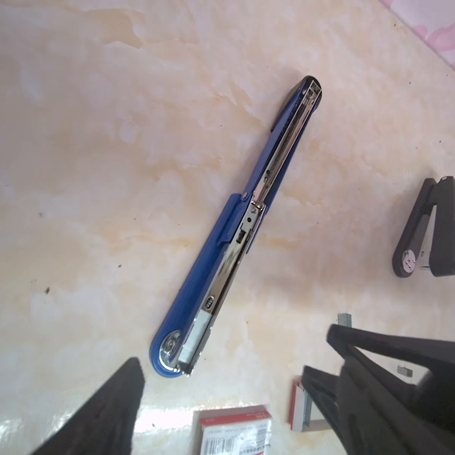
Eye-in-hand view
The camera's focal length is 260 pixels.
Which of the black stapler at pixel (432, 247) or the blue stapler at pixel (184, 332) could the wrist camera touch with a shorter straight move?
The blue stapler

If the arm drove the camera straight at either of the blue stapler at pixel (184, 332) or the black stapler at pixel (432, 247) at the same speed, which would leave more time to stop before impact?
The black stapler

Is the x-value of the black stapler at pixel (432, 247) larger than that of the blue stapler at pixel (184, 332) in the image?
Yes

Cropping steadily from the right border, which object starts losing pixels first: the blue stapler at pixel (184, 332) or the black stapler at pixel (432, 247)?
The black stapler

